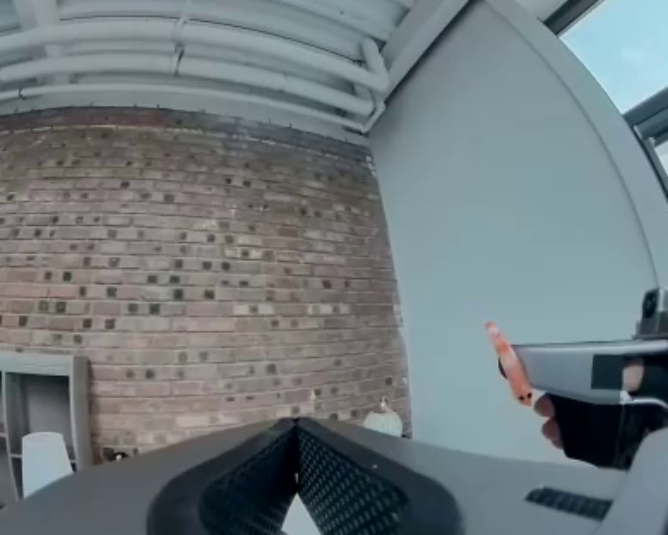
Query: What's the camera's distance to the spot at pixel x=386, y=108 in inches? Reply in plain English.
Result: 60.1 in from the camera.
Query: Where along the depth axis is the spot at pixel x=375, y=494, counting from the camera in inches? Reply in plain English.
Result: About 2.1 in.
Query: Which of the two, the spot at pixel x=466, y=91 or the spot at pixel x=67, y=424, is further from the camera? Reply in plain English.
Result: Probably the spot at pixel x=466, y=91.
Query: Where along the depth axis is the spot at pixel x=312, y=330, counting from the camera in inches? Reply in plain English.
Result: I'd say 41.1 in.
